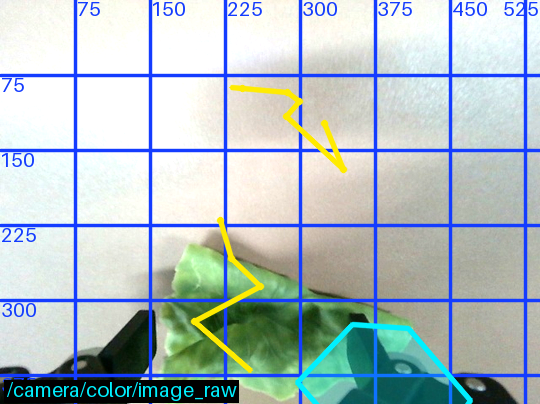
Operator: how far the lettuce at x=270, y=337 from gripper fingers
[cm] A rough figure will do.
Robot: 2 centimeters
